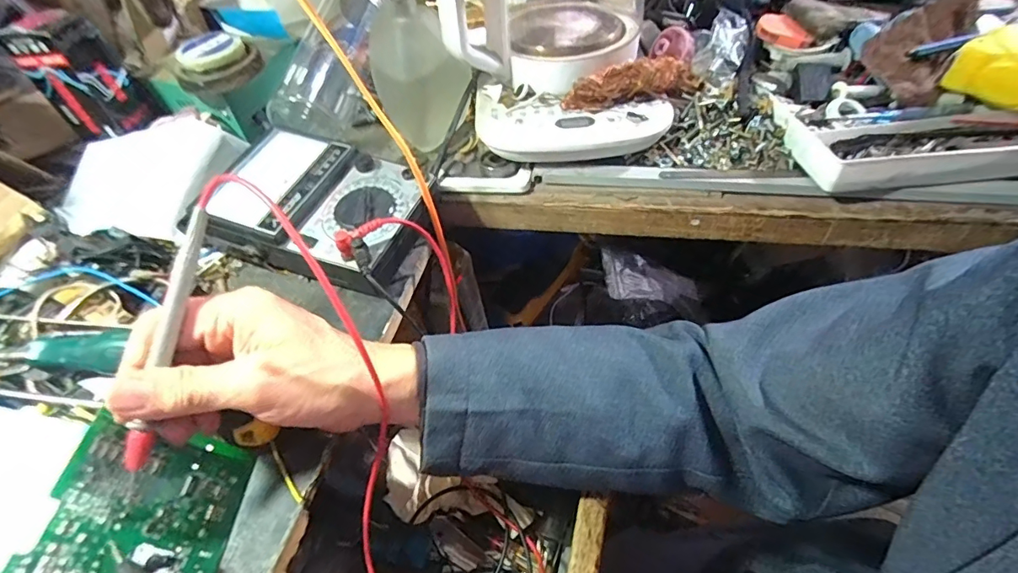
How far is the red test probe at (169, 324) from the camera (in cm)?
24.3
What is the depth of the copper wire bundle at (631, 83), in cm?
42.2
